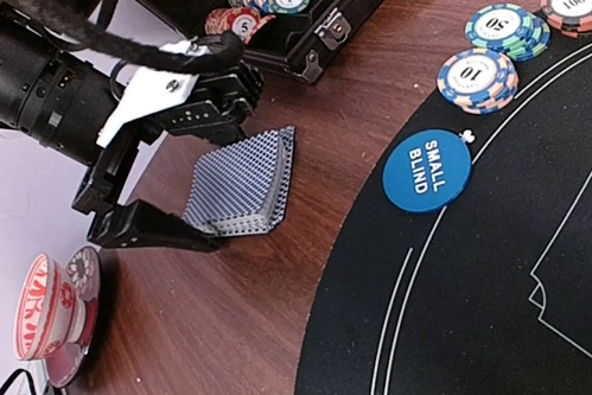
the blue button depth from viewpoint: 20.0 cm.
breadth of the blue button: 4.8 cm.
